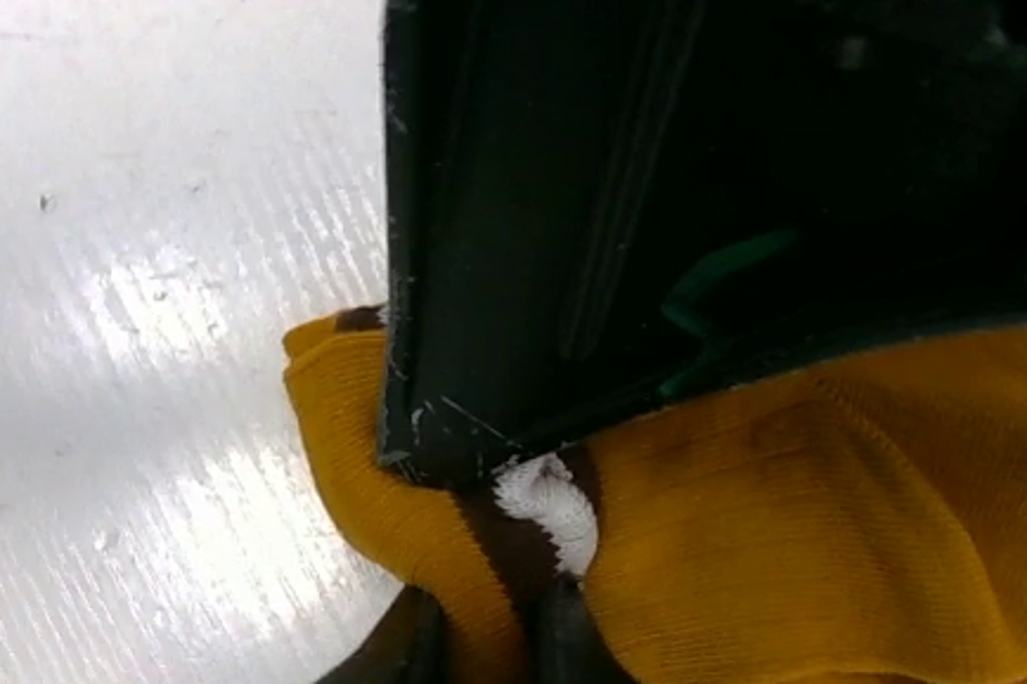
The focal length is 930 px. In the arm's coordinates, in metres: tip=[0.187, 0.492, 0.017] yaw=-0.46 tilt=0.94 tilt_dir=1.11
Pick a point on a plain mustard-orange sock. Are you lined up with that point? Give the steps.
Plain mustard-orange sock: at (890, 533)
Spot straight below the gripper: (494, 598)
Offset right in the picture ≈ 0.062 m
Offset up in the picture ≈ 0.010 m
Picture right, in the arm's axes = (cos(yaw), sin(yaw)) = (cos(-0.46), sin(-0.46)) = (0.896, -0.444)
Picture up, in the arm's axes = (-sin(yaw), cos(yaw)) = (0.444, 0.896)
Move = offset right × picture right + offset up × picture up = 0.062 × (0.896, -0.444) + 0.010 × (0.444, 0.896) = (0.060, -0.019) m
Target = tip + move = (0.187, 0.492) + (0.060, -0.019) = (0.247, 0.473) m
Length of the move = √(0.060² + (-0.019)²) = 0.063 m
Lined up (within 0.02 m)? 0.063 ≥ 0.02, so no
